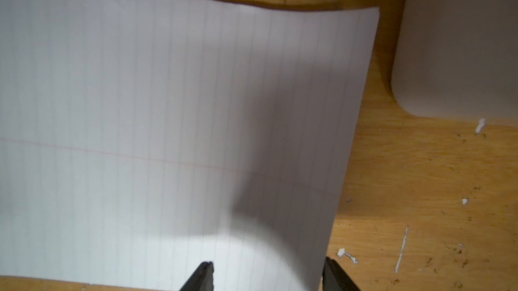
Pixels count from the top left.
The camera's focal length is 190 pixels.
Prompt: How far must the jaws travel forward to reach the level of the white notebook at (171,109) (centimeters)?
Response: Still 3.8 centimeters.

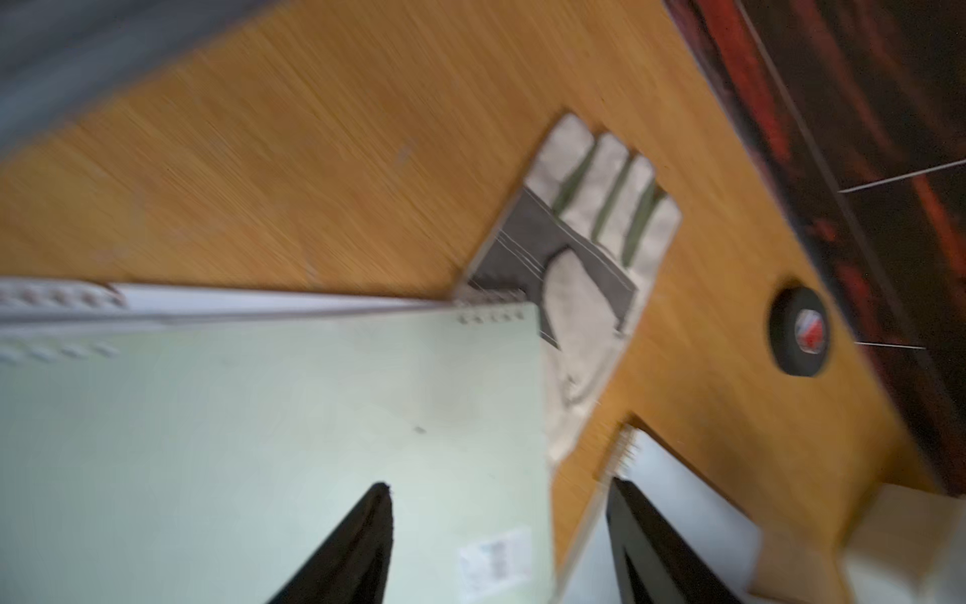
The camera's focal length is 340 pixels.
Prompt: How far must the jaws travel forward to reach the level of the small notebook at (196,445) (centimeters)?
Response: Still 5.3 centimeters.

